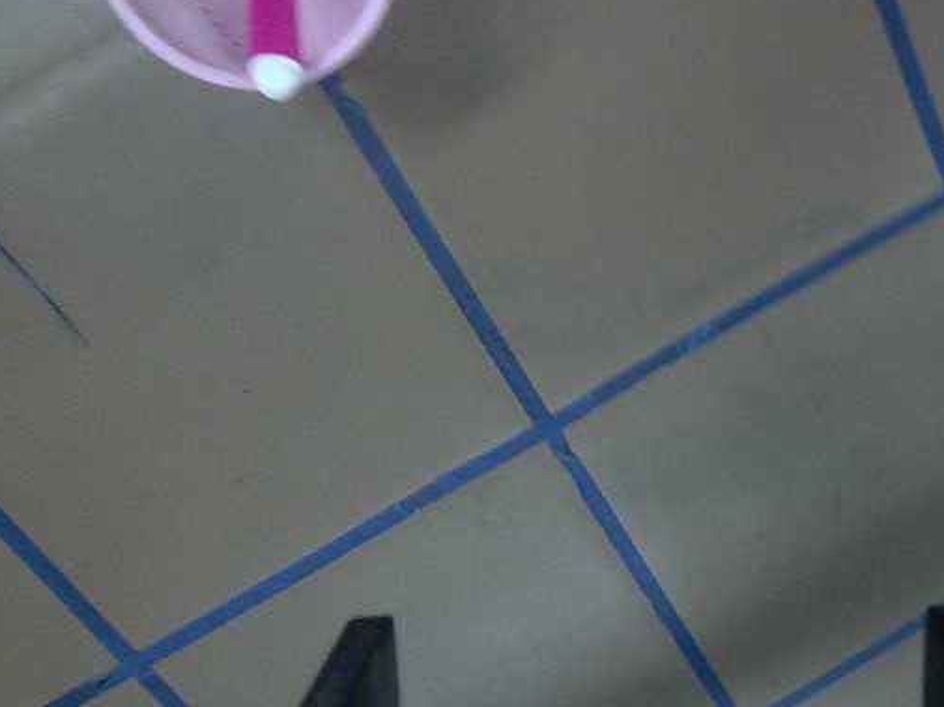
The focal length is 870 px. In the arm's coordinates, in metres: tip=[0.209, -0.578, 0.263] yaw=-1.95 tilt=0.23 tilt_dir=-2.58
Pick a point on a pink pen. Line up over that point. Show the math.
Pink pen: pixel (273, 66)
Going straight down, the gripper lands at: (509, 305)
Error right in the image ~ -0.079 m
Error up in the image ~ 0.107 m
Image right, in the arm's axes = (cos(yaw), sin(yaw)) = (cos(-1.95), sin(-1.95)) = (-0.370, -0.929)
Image up, in the arm's axes = (-sin(yaw), cos(yaw)) = (0.929, -0.370)
Move = error right * image right + error up * image up = -0.079 * (-0.370, -0.929) + 0.107 * (0.929, -0.370) = (0.129, 0.034) m
Goal = tip + move = (0.209, -0.578) + (0.129, 0.034) = (0.338, -0.544) m
Length of the move = sqrt(0.129**2 + 0.034**2) = 0.133 m
Lined up before moving (within 0.02 m)? 0.133 >= 0.02, so no
